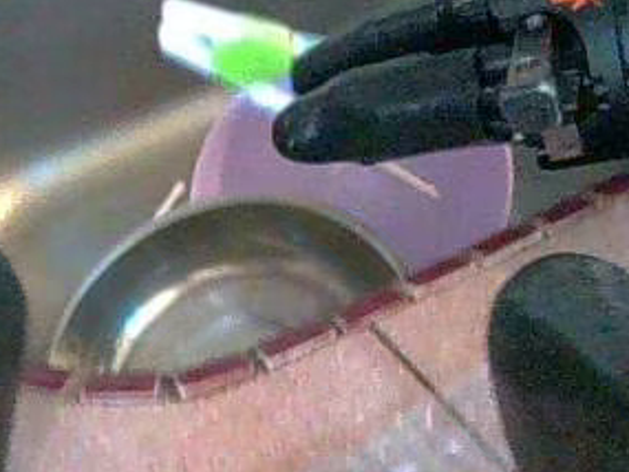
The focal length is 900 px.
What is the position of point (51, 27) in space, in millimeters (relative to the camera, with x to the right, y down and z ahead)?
(-137, -109, 455)

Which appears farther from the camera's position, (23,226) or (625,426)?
(23,226)

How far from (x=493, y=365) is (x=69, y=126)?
410 mm

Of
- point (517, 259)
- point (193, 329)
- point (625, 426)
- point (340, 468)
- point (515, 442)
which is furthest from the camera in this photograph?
point (193, 329)

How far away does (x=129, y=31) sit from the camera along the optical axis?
48.2 cm

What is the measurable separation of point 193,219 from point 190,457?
216 mm

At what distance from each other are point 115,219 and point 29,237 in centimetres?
4.6

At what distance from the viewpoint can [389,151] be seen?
10.38 inches

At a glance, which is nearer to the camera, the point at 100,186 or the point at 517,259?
the point at 517,259

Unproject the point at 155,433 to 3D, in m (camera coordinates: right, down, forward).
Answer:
(-0.035, 0.043, 0.188)

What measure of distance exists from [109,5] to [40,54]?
0.045 metres

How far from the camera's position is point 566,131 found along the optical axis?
24.1 cm

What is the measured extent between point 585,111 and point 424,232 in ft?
0.548

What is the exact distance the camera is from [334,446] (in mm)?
184

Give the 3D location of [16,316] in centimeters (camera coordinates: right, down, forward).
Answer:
(-3.4, 0.9, 9.9)

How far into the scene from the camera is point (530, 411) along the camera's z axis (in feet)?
0.324

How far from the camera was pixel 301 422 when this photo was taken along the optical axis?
18.9 cm

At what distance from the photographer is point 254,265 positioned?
395 mm

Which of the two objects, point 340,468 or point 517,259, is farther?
point 517,259

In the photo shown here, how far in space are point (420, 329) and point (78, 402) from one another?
8.0 centimetres

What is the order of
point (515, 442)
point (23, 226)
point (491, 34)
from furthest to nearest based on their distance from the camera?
point (23, 226) > point (491, 34) > point (515, 442)

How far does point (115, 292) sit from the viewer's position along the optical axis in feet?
1.249

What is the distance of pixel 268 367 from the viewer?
7.93 inches
